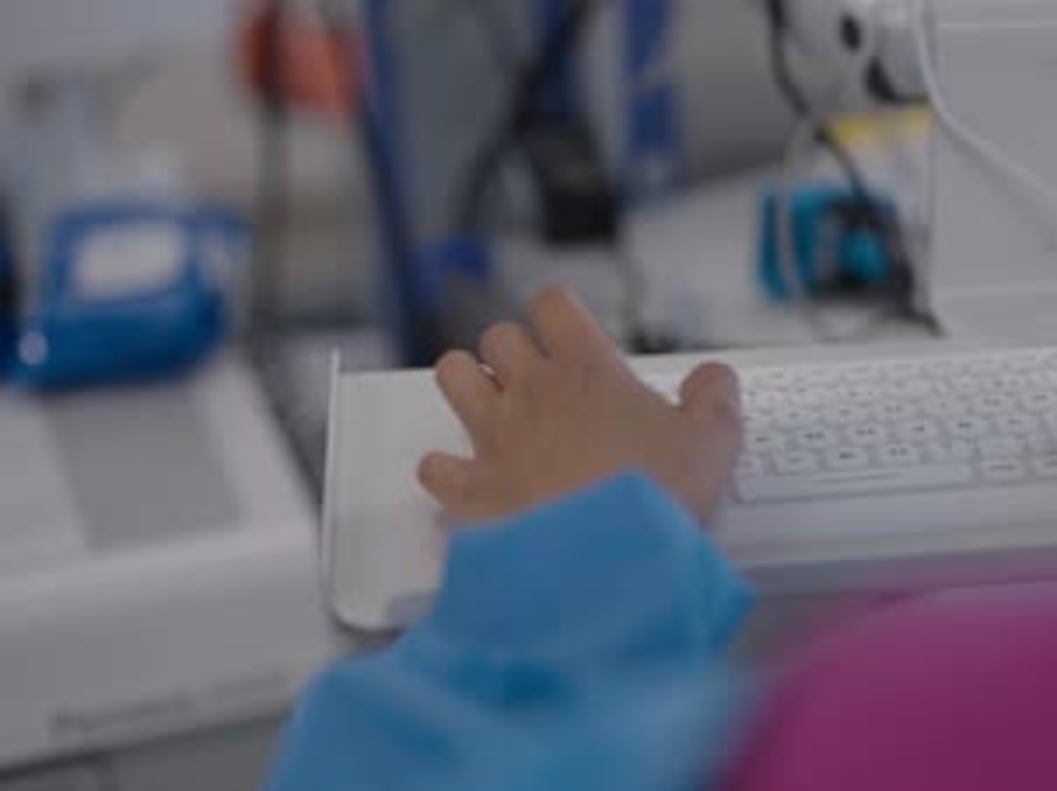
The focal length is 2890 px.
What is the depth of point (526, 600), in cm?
100.1
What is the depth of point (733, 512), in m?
1.170
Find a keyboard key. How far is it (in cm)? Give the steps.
Pixel: (852, 484)
Endpoints: (740, 491), (971, 474)
Apparent span = sqrt((971 - 740)^2 + (491 - 474)^2) = 232 px
Physical span: about 9.6 cm
Distance from the camera = focal length * physical span / apparent span = 2890 * 9.6 / 232 = 119.6 cm
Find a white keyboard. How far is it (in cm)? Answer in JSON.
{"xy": [960, 418], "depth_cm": 124.3}
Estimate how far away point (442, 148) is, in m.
2.075
